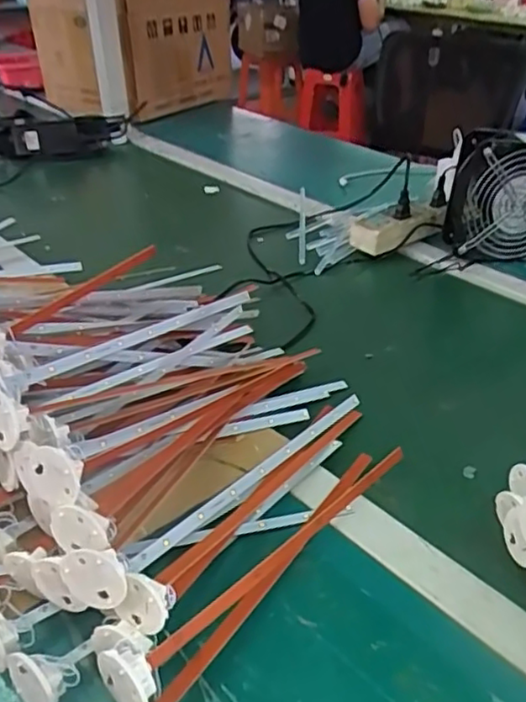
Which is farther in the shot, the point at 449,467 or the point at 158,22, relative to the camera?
the point at 158,22

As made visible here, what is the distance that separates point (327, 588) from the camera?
40.6cm

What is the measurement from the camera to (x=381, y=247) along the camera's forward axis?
2.918 feet

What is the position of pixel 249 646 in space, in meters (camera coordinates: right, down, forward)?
(-0.008, 0.178, 0.374)

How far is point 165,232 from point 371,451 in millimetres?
775

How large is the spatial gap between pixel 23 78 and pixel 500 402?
5.890 ft

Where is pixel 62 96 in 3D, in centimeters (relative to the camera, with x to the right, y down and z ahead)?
(-47.5, -60.3, 165.2)

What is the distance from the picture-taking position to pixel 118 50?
62.73 inches

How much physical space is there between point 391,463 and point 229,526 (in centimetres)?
15.3

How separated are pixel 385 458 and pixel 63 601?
0.266m

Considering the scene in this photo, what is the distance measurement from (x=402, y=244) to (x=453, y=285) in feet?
0.380

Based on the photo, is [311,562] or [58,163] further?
[58,163]

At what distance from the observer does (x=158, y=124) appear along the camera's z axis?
155.1cm

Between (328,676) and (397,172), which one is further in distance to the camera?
(397,172)

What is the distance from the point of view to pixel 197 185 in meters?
1.151

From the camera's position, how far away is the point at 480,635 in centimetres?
37.8

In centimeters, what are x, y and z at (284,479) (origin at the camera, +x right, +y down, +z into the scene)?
(1.7, 9.9, 48.6)

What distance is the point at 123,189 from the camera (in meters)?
1.206

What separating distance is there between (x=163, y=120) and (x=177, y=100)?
0.329ft

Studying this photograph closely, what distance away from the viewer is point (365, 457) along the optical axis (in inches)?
20.49

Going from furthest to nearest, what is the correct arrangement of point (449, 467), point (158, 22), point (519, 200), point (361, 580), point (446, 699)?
point (158, 22) > point (519, 200) > point (449, 467) > point (361, 580) > point (446, 699)

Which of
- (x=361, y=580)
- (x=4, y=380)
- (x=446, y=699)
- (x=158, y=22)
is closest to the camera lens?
(x=446, y=699)

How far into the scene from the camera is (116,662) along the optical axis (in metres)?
0.326
